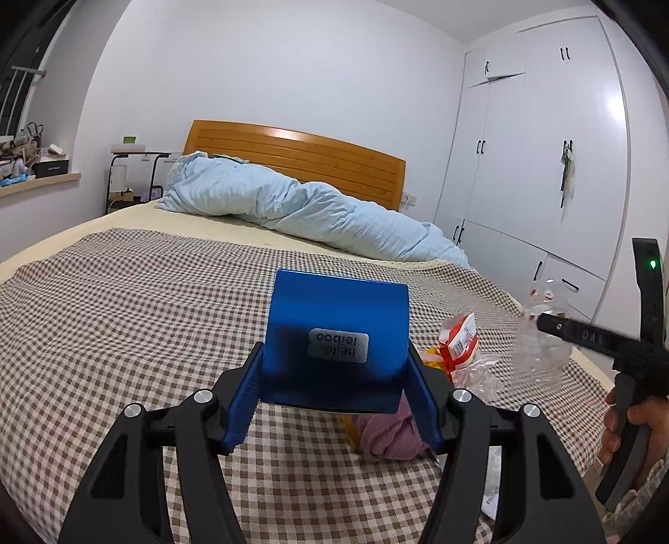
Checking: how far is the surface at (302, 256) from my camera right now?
About 77.3 cm.
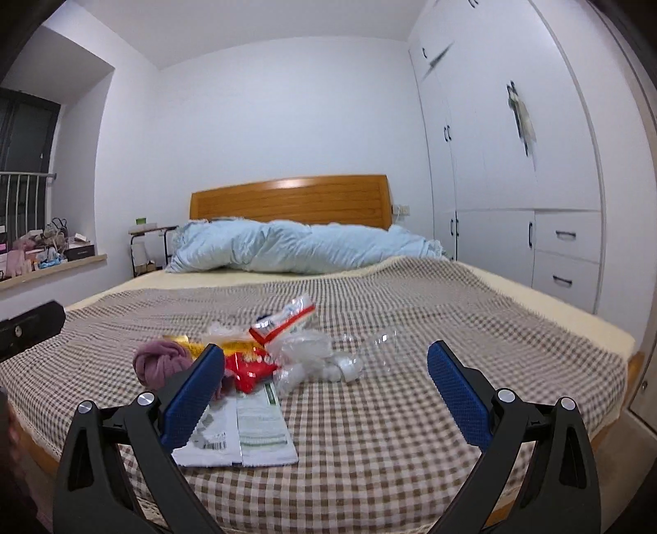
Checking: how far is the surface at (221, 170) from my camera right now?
About 204.4 cm.
